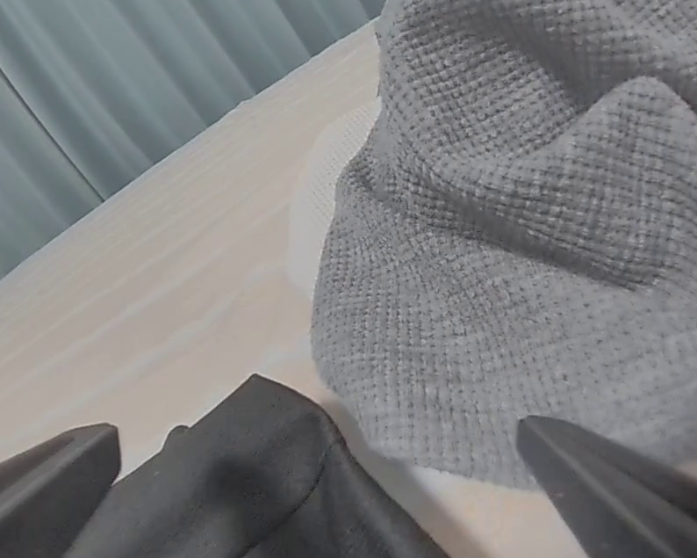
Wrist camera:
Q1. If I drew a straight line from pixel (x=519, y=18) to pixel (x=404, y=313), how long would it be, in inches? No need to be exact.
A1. around 3 inches

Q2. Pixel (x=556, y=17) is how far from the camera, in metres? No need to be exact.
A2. around 0.09 metres

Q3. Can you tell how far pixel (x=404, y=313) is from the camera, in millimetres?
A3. around 118 millimetres

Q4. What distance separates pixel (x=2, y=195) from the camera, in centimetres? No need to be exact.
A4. around 123 centimetres

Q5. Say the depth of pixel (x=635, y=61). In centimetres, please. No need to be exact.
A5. around 9 centimetres

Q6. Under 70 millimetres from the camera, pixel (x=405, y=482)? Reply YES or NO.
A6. NO

